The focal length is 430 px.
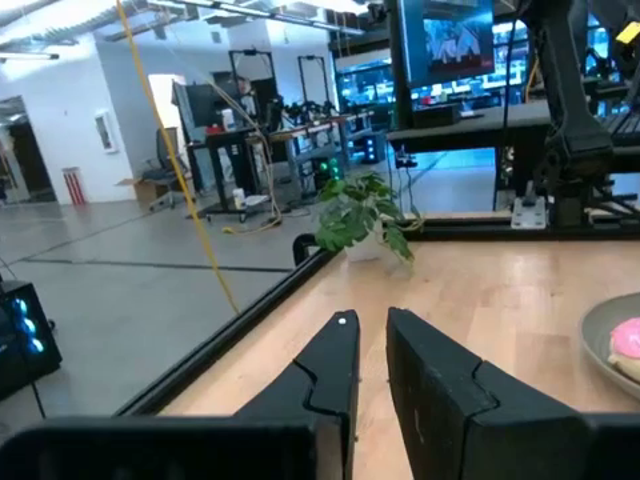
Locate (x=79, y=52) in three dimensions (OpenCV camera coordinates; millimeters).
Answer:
(-2760, -2150, 4975)

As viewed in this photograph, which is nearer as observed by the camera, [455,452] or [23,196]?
[455,452]

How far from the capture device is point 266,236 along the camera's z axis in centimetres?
354.0

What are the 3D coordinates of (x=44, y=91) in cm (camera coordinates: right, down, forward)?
(-324.6, -175.4, 511.6)

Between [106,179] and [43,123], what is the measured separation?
96.3 cm

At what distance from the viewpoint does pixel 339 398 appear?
0.207 feet

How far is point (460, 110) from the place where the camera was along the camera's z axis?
1288mm

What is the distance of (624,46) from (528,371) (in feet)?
1.238

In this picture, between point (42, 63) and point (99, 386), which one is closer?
point (99, 386)

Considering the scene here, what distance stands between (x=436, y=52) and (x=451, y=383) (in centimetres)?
131.7

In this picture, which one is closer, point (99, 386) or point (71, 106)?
point (99, 386)

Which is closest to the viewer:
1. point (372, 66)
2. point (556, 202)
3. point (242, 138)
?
point (556, 202)

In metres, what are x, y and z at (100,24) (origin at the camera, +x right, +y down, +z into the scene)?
(-2.464, -2.421, 4.872)

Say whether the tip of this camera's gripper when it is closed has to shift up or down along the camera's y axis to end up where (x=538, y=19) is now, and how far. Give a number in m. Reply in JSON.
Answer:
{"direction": "up", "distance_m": 0.349}

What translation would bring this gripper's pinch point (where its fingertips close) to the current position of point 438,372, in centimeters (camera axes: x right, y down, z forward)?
(0.7, 0.2, -3.9)

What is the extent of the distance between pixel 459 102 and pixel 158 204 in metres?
4.503

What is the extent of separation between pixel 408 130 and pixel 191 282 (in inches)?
77.91

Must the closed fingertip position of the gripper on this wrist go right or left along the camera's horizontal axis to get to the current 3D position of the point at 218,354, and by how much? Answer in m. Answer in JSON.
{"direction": "left", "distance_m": 0.125}

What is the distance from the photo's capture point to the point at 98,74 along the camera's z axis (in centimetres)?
502.3

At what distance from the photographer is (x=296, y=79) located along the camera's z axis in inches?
197.42

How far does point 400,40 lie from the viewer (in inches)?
43.74

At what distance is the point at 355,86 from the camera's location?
4627 millimetres

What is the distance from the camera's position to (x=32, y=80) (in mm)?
5080

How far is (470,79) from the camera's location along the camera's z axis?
4.548ft

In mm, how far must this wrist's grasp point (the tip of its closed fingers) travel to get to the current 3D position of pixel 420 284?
497

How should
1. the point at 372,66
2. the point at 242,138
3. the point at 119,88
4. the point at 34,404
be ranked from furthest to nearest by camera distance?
the point at 119,88 → the point at 372,66 → the point at 242,138 → the point at 34,404

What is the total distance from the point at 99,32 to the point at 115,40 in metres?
0.174
